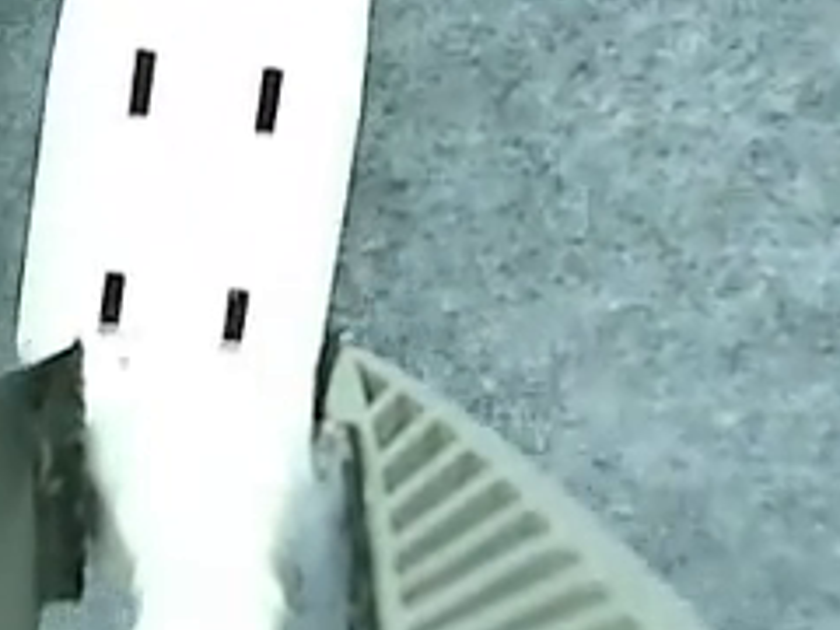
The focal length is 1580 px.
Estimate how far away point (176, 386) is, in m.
0.145
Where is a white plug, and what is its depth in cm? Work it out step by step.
Position in the image: (204, 103)
Opposite edges: (25, 262), (327, 299)
Size in pixels = √((327 − 25)² + (299 − 262)²) = 304 px
True size ≈ 2.9 cm
Distance = focal length × true size / size in pixels = 1580 × 2.9 / 304 = 15.1 cm
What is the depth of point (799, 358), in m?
0.170
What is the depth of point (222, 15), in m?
0.146
